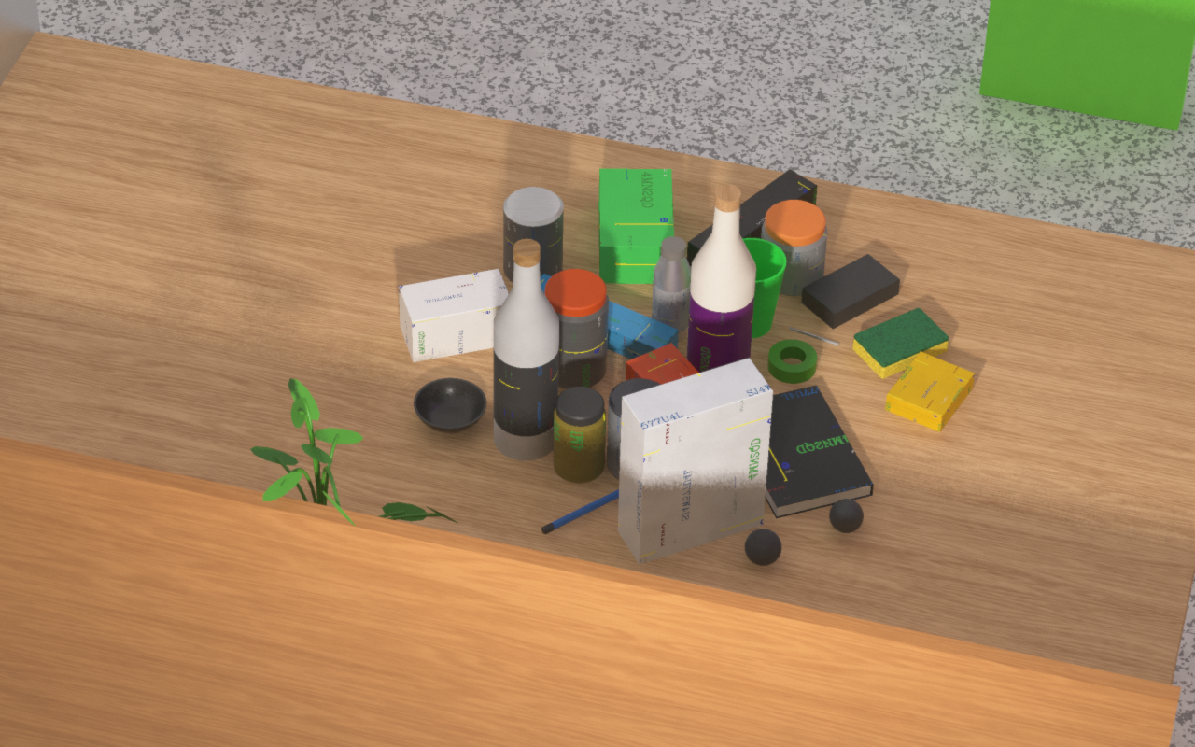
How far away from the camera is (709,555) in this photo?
155.78 inches

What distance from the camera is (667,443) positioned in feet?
12.56

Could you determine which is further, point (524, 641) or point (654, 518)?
point (654, 518)

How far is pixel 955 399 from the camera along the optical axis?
4.12 m

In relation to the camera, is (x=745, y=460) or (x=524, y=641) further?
(x=745, y=460)

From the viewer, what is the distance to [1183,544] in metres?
3.98

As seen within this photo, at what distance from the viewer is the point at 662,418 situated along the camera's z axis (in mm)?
3808

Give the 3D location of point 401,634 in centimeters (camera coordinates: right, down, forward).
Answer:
(-20.8, 27.8, 366.2)

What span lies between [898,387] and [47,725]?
3.543 feet

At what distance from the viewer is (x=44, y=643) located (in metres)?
3.84

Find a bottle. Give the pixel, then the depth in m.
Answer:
[722,290], 4.014 m

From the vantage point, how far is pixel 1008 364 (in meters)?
4.20

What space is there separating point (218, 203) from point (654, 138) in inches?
52.32

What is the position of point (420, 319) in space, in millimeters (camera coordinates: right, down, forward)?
(-213, -65, 4139)

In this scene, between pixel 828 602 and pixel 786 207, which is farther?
pixel 786 207

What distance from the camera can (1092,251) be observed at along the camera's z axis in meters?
4.36

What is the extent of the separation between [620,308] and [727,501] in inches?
14.72

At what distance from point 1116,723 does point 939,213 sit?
1.10 meters
